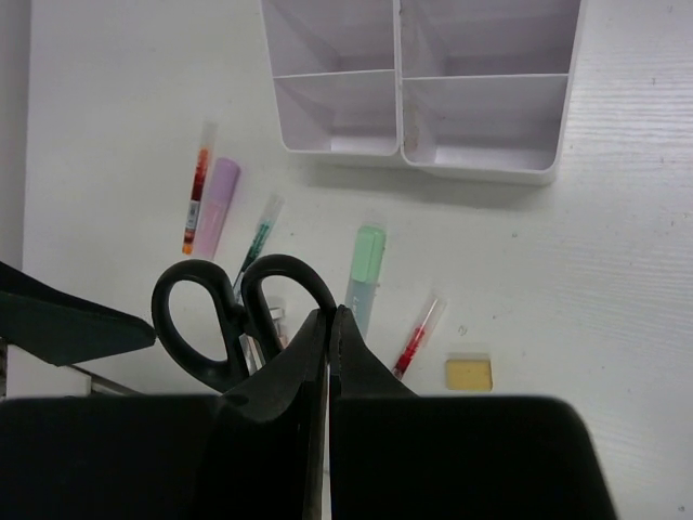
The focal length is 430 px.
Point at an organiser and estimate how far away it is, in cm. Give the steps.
Location: (450, 89)
Opposite edges: (275, 92), (570, 92)
Apparent span = 570 − 275 = 295 px
Actual span ≈ 19.0 cm
Distance = focal length × actual span / apparent span = 430 × 19.0 / 295 = 27.7 cm
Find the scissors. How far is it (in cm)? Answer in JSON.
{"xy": [251, 320], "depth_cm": 14.2}
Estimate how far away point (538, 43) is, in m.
0.29
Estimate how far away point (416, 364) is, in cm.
35.6
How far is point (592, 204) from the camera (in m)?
0.29
